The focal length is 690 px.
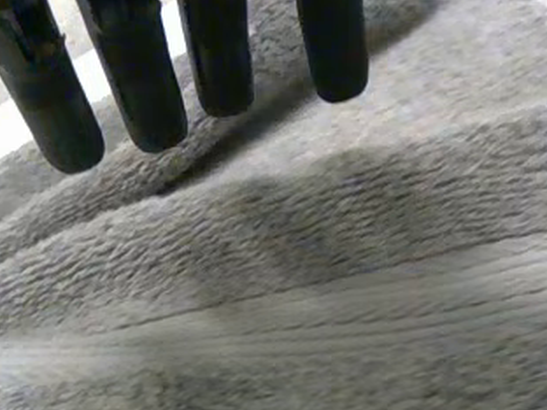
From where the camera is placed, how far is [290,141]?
258mm

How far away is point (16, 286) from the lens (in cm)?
21.1

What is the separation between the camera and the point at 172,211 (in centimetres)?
19.5

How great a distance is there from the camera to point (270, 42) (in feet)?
0.91

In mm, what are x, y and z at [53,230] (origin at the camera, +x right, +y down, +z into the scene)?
(-75, 9, 245)

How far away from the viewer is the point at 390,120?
0.24 meters

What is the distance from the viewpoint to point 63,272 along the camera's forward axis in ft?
0.67

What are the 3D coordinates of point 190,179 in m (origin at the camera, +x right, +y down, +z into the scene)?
(-0.030, -0.009, 0.258)

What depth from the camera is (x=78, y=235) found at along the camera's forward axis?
0.21 m

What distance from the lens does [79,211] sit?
0.811 ft

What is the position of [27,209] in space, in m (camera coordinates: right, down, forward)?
(-0.087, 0.002, 0.254)

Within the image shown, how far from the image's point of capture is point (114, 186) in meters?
0.25
